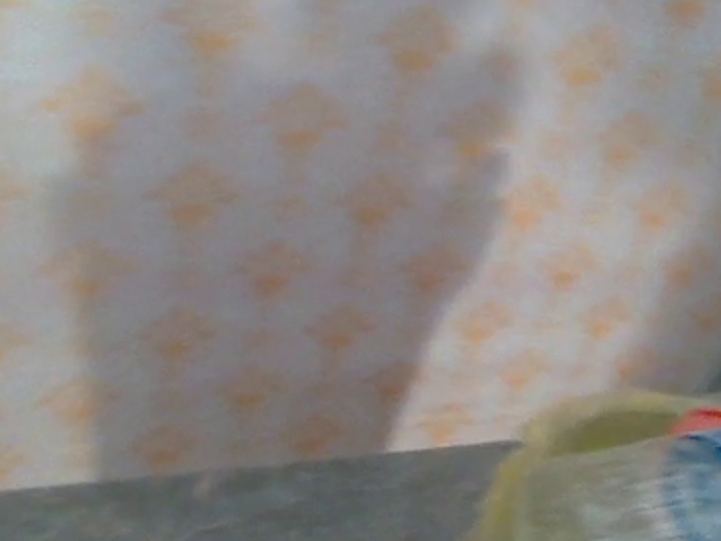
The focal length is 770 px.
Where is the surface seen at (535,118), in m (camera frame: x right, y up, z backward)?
(0.134, 0.116, -0.610)

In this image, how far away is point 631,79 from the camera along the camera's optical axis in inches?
24.50

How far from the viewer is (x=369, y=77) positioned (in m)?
0.538

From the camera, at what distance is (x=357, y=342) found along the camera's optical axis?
2.216ft

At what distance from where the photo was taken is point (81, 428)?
0.618m

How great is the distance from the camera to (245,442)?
69.6cm

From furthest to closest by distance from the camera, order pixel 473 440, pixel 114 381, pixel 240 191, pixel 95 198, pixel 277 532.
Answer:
pixel 473 440 → pixel 277 532 → pixel 114 381 → pixel 240 191 → pixel 95 198

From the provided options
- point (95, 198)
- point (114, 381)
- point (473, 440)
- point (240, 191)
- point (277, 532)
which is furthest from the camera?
point (473, 440)

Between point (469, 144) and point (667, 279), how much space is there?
300 mm

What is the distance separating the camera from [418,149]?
23.12 inches

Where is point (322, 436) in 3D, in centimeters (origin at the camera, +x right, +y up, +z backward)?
(-3.7, -15.8, -72.8)

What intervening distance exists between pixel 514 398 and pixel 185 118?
465 mm

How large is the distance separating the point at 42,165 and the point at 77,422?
23.2cm

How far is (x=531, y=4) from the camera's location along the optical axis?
21.79 inches

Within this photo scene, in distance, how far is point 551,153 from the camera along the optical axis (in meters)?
0.636

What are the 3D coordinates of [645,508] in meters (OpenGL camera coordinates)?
(0.115, -0.097, -0.318)

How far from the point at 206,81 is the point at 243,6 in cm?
5.2

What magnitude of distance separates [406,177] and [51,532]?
403 mm

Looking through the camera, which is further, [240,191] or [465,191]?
[465,191]

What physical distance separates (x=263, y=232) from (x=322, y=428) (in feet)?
0.763

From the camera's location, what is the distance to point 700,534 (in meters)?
0.313

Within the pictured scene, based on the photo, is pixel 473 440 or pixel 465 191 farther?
pixel 473 440

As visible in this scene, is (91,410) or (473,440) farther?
(473,440)
